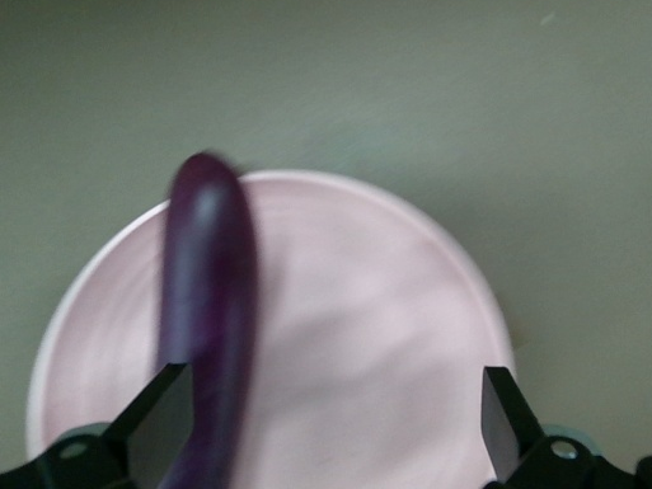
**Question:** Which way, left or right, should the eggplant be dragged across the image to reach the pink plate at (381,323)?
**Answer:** right

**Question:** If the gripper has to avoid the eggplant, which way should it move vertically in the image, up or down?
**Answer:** down

